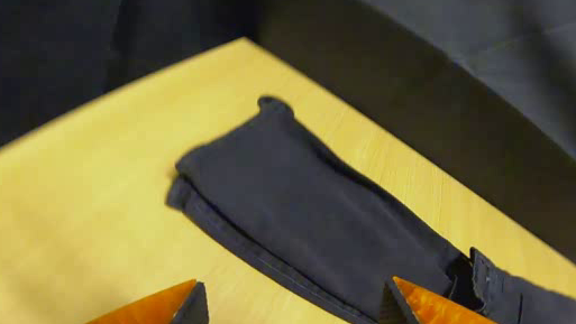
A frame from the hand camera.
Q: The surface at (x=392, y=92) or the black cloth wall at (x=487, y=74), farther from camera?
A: The surface at (x=392, y=92).
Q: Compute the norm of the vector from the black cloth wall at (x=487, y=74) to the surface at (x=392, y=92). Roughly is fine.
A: Around 7 inches.
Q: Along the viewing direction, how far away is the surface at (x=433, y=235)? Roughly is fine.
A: Around 20 inches.
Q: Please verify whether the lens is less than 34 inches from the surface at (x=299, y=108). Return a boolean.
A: True
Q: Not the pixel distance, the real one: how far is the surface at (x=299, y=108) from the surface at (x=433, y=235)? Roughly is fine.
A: Around 13 inches.
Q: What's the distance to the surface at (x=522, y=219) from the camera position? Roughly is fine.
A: Around 24 inches.
